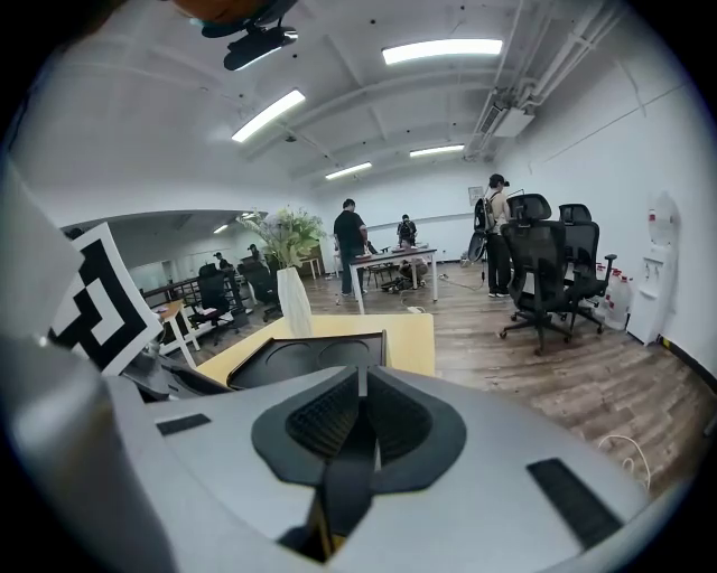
Camera distance of the surface at <453, 215>?
4.49 meters.
What's the camera's distance to the surface at <368, 140>?
3.24 meters.
For this image, determine the depth of the surface at <464, 330>.
1.50 meters.
distance from camera to the surface at <329, 218>?
5.40 meters.
